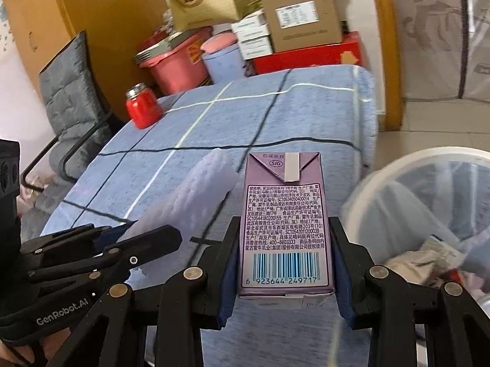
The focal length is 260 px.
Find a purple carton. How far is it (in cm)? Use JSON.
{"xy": [285, 223], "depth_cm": 10.1}
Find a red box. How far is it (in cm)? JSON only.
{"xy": [308, 54], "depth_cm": 83.4}
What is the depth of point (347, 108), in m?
0.395
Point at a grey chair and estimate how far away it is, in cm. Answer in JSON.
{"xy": [67, 99], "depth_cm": 59.7}
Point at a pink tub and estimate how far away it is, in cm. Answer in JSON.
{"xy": [177, 65], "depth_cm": 89.5}
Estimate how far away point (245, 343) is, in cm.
16.2
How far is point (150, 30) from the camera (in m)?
0.936
